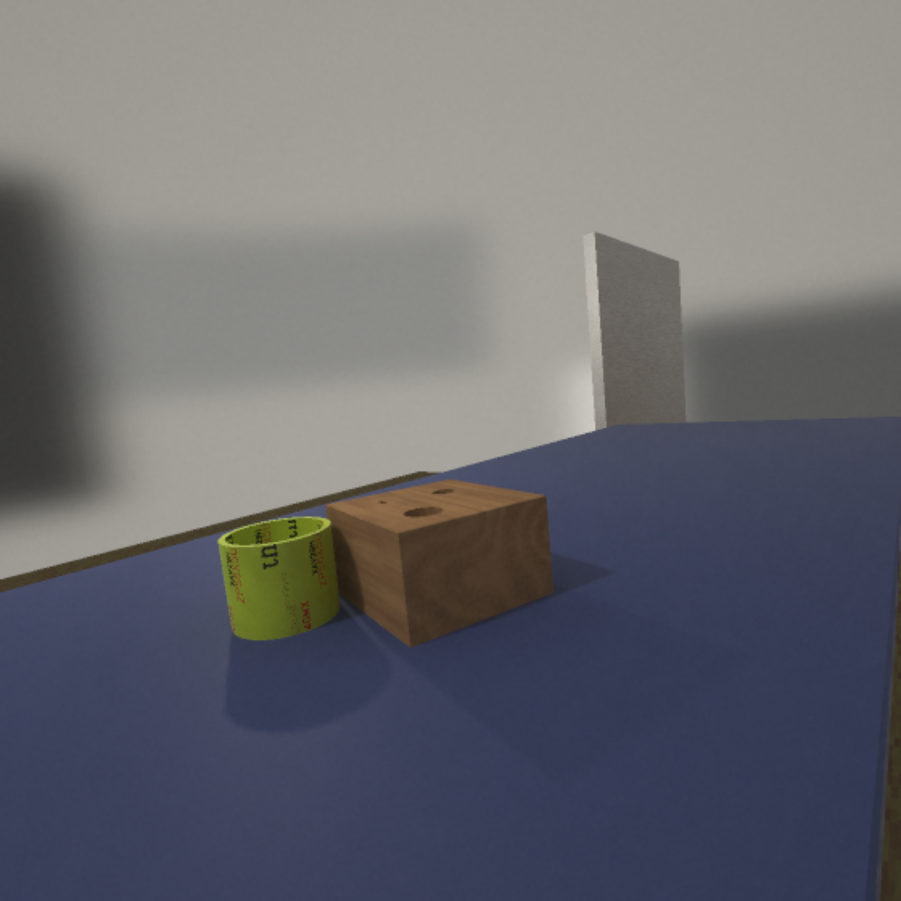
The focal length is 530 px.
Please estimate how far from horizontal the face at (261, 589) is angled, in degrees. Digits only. 90
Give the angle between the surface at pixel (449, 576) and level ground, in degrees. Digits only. 90
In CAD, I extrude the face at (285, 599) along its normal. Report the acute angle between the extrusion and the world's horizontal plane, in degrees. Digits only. 1
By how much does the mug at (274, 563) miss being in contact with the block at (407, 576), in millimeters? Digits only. 6
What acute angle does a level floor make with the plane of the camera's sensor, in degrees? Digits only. 83
